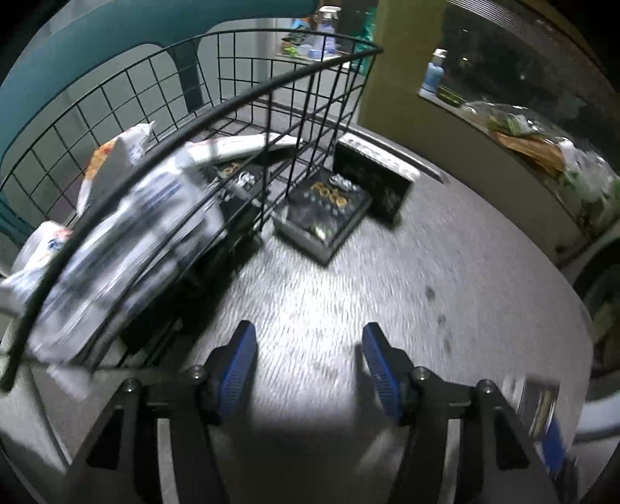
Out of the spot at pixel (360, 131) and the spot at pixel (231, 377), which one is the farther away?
spot at pixel (360, 131)

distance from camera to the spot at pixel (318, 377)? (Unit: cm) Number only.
13.1

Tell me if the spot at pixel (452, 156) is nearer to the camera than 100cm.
yes

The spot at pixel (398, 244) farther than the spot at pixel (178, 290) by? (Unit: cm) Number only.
6.0

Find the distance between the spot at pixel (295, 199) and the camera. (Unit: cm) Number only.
16.2

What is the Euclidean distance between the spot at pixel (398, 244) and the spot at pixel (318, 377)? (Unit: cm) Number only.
11.4

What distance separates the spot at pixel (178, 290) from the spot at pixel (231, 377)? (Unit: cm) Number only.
6.0

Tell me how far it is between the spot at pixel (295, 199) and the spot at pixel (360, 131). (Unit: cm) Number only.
14.3

